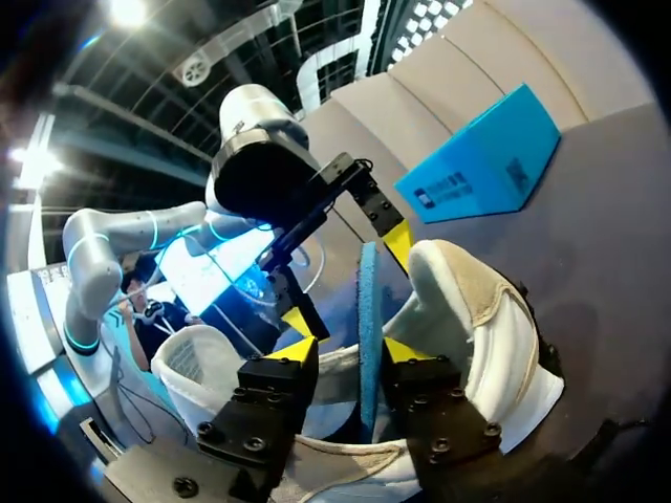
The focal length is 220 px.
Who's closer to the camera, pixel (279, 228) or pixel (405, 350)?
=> Pretty sure it's pixel (405, 350).
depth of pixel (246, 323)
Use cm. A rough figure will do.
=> I'd estimate 184cm.
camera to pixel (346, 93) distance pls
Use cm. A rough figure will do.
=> Depth: 154cm.
